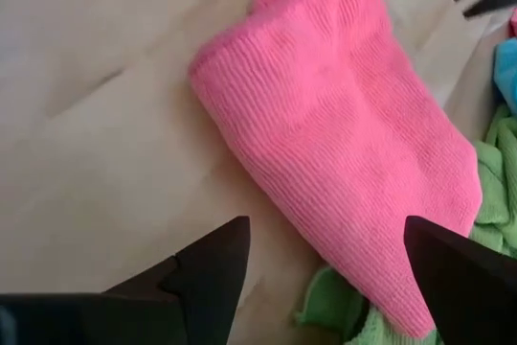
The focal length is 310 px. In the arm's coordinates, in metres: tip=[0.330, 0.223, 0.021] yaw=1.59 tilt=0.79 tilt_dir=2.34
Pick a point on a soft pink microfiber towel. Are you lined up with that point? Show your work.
Soft pink microfiber towel: pixel (347, 143)
Spot straight below the gripper: (314, 227)
Gap right in the image ≈ 0.013 m
Gap up in the image ≈ 0.033 m
Image right, in the arm's axes = (cos(yaw), sin(yaw)) = (cos(1.59), sin(1.59)) = (-0.019, 1.000)
Image up, in the arm's axes = (-sin(yaw), cos(yaw)) = (-1.000, -0.019)
Move = gap right * image right + gap up * image up = 0.013 * (-0.019, 1.000) + 0.033 * (-1.000, -0.019) = (-0.033, 0.012) m
New position = tip + move = (0.330, 0.223) + (-0.033, 0.012) = (0.297, 0.235) m
Length of the move = sqrt((-0.033)^2 + 0.012^2) = 0.035 m
Lined up (within 0.02 m)? 0.035 >= 0.02, so no
